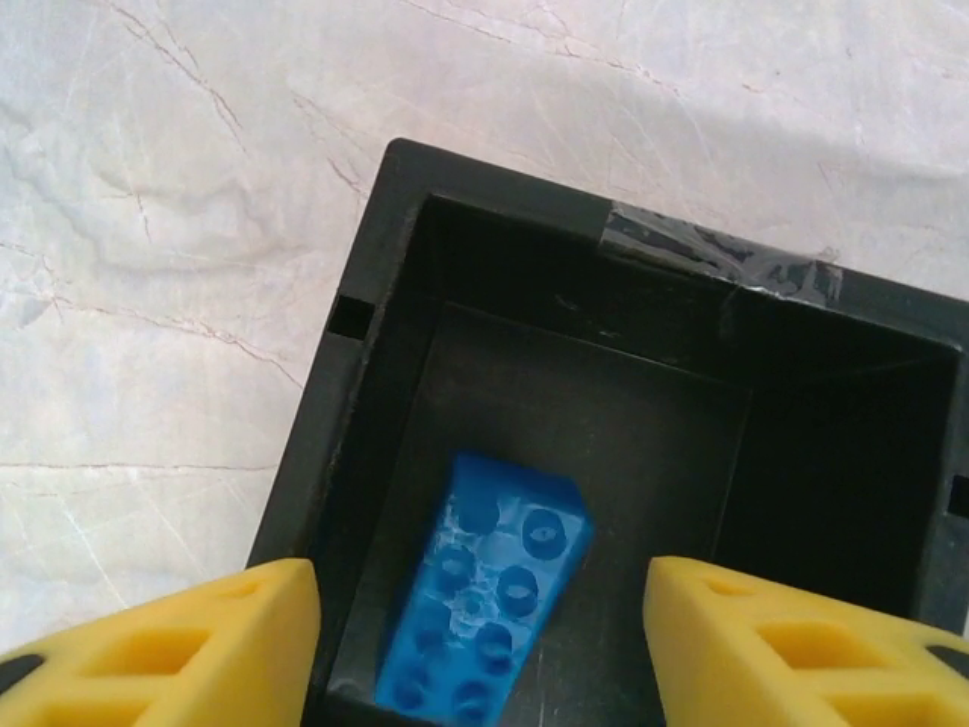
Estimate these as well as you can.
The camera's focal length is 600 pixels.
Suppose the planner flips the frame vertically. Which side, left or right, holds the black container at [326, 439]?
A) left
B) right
A
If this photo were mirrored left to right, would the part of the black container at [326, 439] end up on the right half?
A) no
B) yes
B
